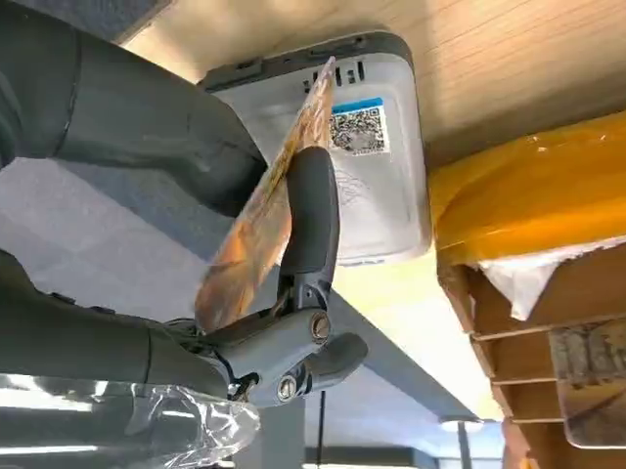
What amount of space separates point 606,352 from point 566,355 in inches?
0.44

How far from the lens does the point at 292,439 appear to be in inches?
48.85

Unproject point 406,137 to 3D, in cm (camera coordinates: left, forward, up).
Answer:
(-3.4, 16.2, 3.6)

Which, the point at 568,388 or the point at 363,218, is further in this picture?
the point at 363,218

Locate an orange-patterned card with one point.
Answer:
(259, 225)

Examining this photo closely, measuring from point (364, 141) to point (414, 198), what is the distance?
4.1 cm

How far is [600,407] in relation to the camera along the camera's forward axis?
0.129 metres

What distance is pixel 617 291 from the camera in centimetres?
15.6

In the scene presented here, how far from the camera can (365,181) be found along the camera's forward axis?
18.1 cm

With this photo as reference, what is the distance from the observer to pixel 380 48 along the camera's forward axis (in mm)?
145

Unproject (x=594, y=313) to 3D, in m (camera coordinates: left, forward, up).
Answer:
(-0.098, 0.156, -0.028)

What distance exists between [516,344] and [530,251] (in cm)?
5.4

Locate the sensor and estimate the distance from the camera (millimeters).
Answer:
(372, 195), 189 millimeters

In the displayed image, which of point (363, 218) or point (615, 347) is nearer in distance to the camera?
point (615, 347)

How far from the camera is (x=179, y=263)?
191.4cm

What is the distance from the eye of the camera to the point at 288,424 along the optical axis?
1.249 metres

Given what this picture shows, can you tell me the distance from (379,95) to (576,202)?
0.075 m

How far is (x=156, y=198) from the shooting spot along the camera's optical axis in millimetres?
1565
